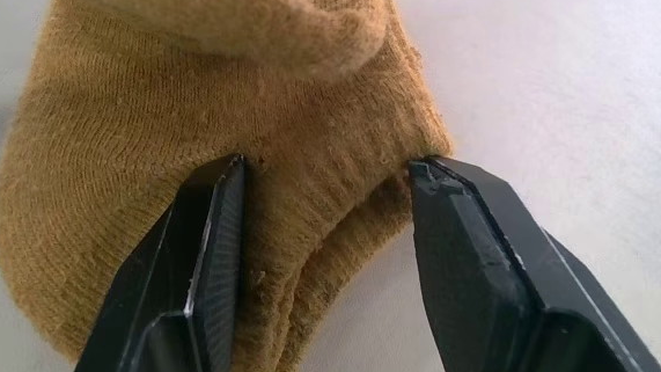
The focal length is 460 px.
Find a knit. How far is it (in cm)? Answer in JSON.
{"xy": [210, 75], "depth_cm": 9.7}
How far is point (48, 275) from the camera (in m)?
0.084
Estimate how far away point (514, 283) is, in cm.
6.0
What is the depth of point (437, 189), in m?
0.078
